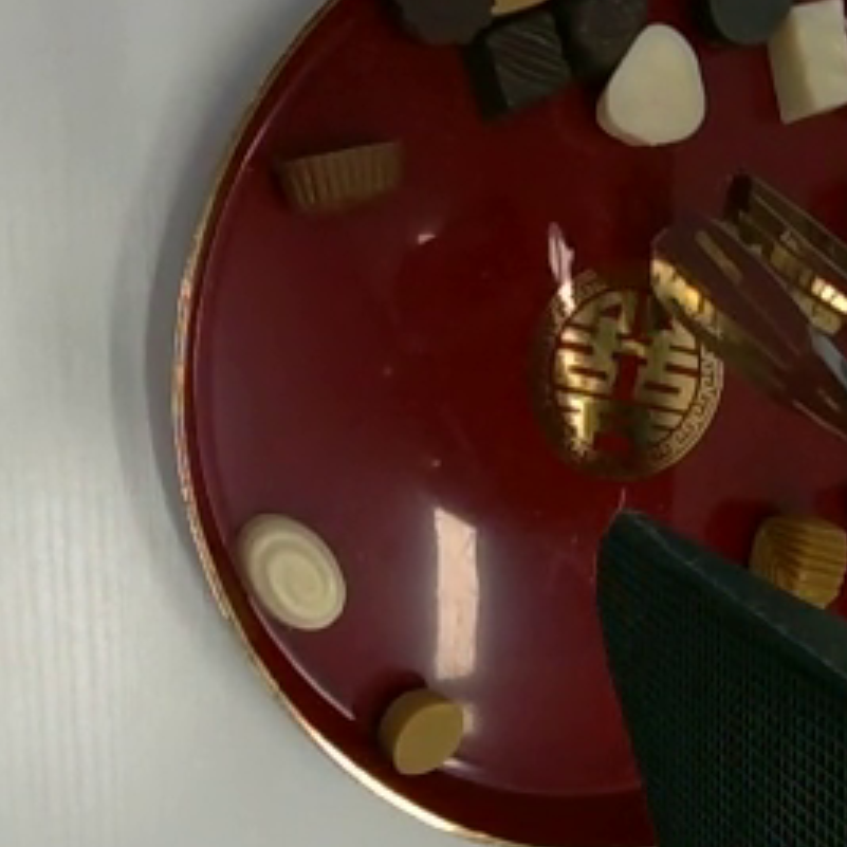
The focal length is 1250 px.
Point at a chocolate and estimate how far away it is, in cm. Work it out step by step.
Pixel: (651, 84)
Opposite edges: (628, 142), (691, 47)
Span in pixels = √((691 − 628)² + (142 − 47)²) = 114 px
Actual span ≈ 3.4 cm
Depth = focal length × actual span ÷ span in pixels = 1250 × 3.4 ÷ 114 = 37.3 cm
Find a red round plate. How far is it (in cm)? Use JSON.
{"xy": [464, 388], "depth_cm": 37.9}
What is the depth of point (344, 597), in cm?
37.5
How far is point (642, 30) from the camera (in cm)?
36.8
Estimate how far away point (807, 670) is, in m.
0.097
